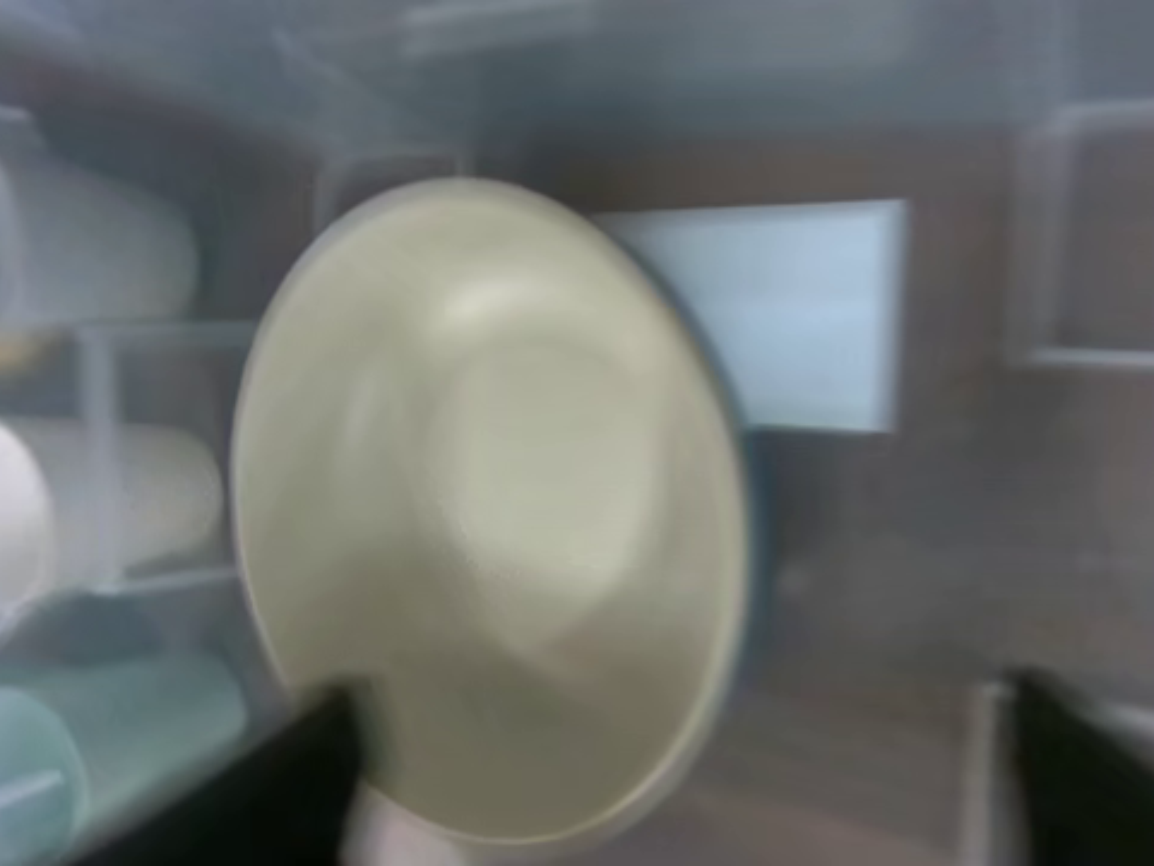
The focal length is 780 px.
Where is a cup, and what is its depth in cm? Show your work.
Pixel: (54, 251)
Opposite edges: (51, 326), (63, 165)
Span in pixels = √((63 - 51)² + (326 - 165)²) = 161 px
Physical span ≈ 6.4 cm
Depth = focal length · physical span / span in pixels = 780 · 6.4 / 161 = 31.0 cm
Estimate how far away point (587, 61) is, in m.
0.269
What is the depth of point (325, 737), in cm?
8.8
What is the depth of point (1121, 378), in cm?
21.5
